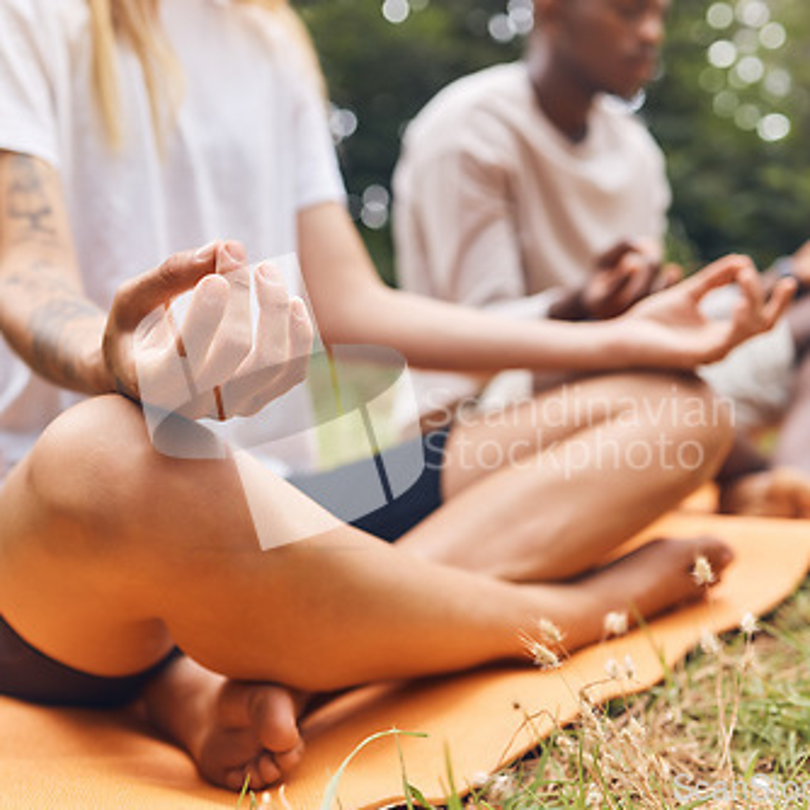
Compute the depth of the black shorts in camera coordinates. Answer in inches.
About 43.6 inches
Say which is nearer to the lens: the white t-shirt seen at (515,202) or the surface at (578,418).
The surface at (578,418)
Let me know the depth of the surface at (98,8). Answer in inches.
About 45.2 inches
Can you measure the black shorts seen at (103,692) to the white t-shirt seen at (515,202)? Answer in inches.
About 38.6 inches
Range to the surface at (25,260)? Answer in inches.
About 41.8 inches
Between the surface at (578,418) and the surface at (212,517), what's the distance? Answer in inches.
About 16.2 inches
